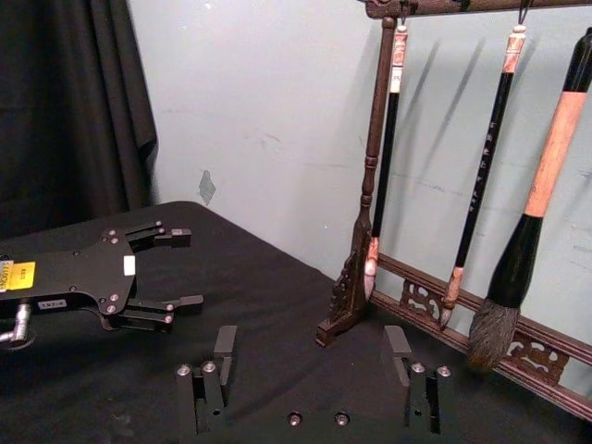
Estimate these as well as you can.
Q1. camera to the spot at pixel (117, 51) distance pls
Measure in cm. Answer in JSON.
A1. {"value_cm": 80}

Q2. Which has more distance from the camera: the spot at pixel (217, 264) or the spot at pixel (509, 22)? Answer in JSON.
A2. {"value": "spot at pixel (217, 264)"}

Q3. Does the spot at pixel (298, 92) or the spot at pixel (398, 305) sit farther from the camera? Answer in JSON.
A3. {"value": "spot at pixel (298, 92)"}

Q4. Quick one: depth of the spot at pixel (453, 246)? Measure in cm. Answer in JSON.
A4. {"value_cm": 38}

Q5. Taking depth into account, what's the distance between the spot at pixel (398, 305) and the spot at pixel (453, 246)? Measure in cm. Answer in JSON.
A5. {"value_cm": 9}

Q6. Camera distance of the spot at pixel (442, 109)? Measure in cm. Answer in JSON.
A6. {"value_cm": 35}

